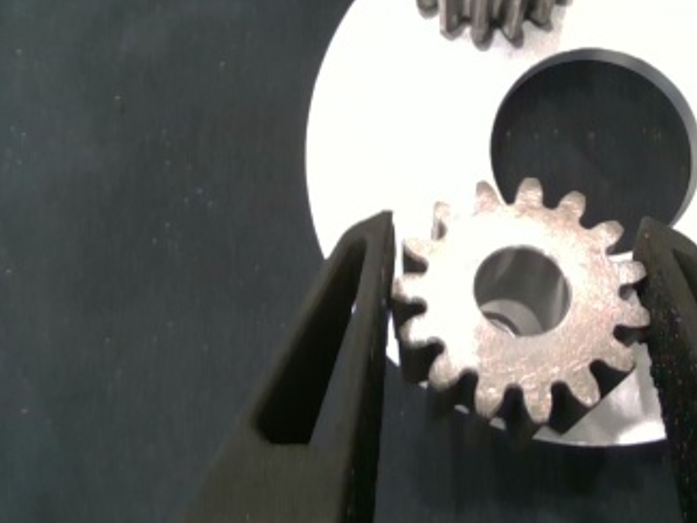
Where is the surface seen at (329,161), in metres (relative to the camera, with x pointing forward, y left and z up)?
(0.171, 0.004, 0.024)

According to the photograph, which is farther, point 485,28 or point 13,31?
point 13,31

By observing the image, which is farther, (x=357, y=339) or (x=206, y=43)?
(x=206, y=43)

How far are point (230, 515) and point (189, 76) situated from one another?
5.36 inches

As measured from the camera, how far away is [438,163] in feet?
0.548

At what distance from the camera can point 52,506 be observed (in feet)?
0.576

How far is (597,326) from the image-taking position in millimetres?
103

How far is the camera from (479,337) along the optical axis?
0.104 m

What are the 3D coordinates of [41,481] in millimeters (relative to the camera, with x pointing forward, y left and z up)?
(177, 71, -52)

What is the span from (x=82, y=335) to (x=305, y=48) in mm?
90

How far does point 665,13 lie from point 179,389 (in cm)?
15.1

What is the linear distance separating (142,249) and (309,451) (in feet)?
0.380

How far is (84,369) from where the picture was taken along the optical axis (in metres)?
0.178

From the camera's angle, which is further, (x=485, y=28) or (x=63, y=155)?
(x=63, y=155)

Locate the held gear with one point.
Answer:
(520, 307)

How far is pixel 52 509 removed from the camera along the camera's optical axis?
176 millimetres

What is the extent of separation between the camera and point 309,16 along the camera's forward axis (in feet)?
0.595

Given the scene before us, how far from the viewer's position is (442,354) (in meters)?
0.104
